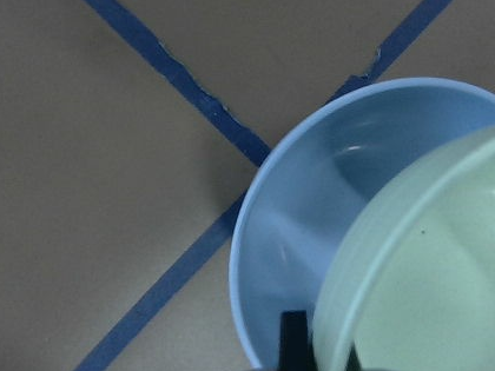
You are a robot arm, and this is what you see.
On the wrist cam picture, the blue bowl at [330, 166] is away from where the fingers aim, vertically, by 4.1 cm up.
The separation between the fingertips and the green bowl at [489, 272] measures 8.7 cm.
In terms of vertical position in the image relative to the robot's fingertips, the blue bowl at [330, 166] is further up.
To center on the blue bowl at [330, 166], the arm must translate right.
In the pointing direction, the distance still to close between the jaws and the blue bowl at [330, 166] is 8.2 cm.
